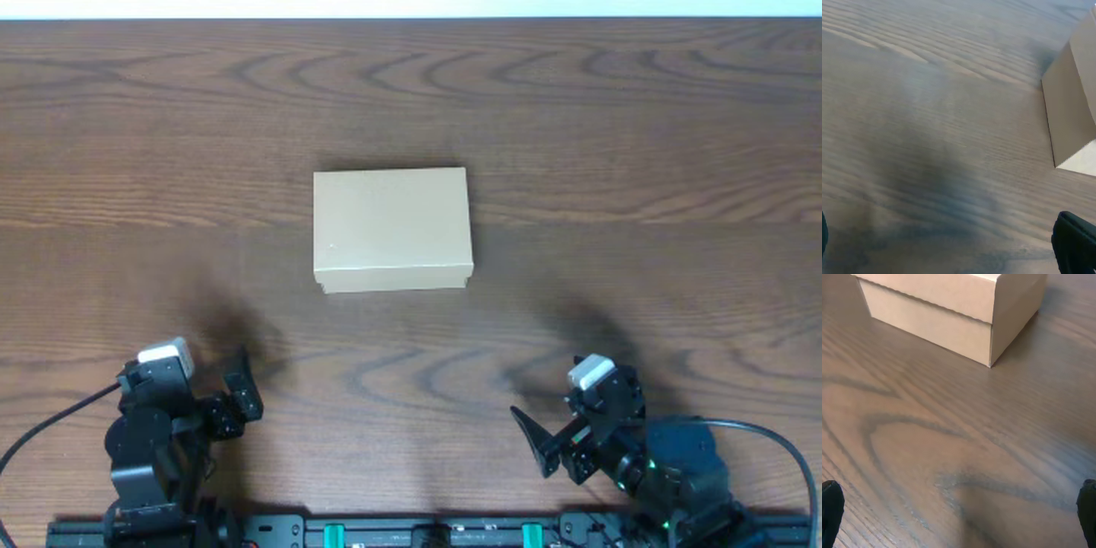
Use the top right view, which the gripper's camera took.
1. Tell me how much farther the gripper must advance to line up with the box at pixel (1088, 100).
Around 0.135 m
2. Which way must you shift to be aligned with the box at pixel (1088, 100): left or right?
Right
